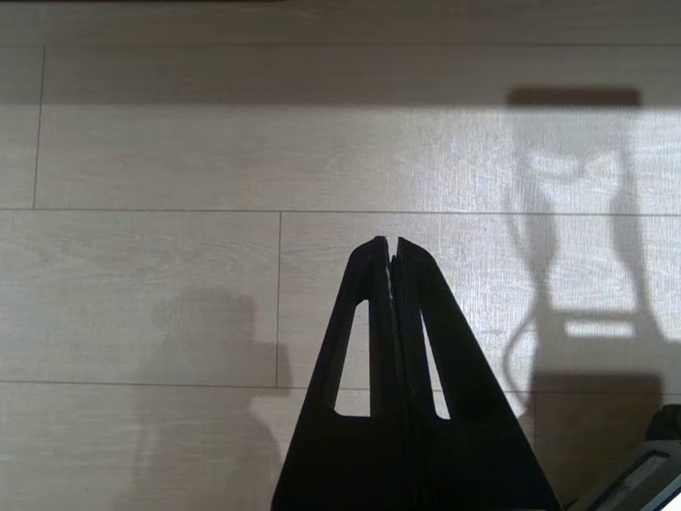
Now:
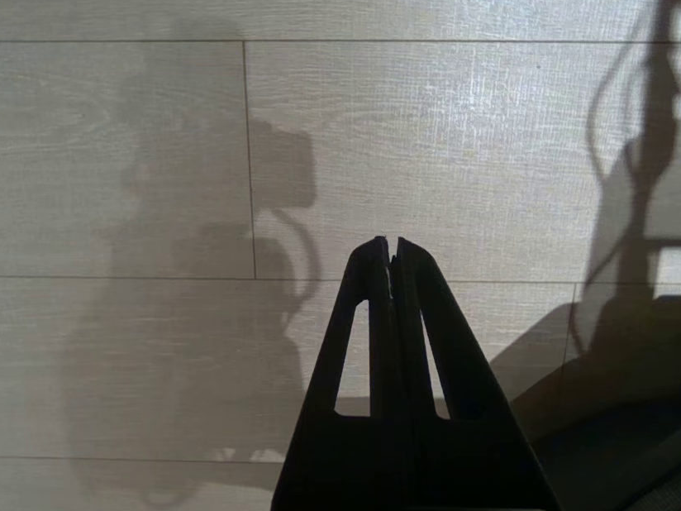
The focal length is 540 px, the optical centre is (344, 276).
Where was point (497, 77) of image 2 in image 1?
[457, 235]
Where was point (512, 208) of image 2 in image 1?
[477, 330]
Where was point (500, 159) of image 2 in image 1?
[464, 292]
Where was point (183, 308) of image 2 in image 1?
[215, 411]
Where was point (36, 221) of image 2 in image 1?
[109, 337]
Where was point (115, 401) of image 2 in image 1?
[142, 501]
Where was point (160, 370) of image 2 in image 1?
[187, 470]
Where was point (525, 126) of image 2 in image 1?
[480, 270]
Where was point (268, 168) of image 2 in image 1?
[292, 298]
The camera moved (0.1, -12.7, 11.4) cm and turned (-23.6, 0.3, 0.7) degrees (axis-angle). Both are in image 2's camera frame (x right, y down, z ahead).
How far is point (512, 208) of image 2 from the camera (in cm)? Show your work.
Same point in image 1: (477, 330)
Lens distortion: small
Without the rotation = (477, 330) rotated by (23.6, -0.3, -0.7) degrees = (479, 100)
Disparity in y = 100 - 208 = -108 px
Pixels from centre = 100 - 276 = -176 px
Depth = (focal length × move down - pixels from centre × move ahead) / disparity = (540 × (-12.7) - (-176) × 11.4) / (-108) = (-6858 - (-2006.4)) / (-108) = -4851.6 / (-108) = 44.9 cm
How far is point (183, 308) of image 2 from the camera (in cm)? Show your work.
Same point in image 1: (215, 411)
Lens distortion: small
Without the rotation = (215, 411) rotated by (23.6, -0.3, -0.7) degrees = (214, 187)
Disparity in y = 187 - 308 = -121 px
Pixels from centre = 187 - 276 = -89 px
Depth = (focal length × move down - pixels from centre × move ahead) / disparity = (540 × (-12.7) - (-89) × 11.4) / (-121) = (-6858 - (-1014.6)) / (-121) = -5843.4 / (-121) = 48.3 cm
